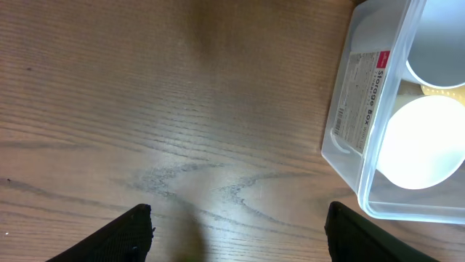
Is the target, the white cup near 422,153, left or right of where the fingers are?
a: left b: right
b: right
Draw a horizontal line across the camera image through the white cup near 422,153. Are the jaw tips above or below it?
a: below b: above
a: below
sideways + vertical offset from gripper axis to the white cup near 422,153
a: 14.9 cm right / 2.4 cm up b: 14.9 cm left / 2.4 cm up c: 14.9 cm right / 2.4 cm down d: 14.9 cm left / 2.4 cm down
c: 14.9 cm right / 2.4 cm down
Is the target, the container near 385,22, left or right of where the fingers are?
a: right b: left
a: right
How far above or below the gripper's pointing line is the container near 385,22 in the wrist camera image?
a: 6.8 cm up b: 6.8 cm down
a: 6.8 cm up
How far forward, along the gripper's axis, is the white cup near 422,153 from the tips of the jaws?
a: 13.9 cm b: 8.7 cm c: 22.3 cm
b: 8.7 cm
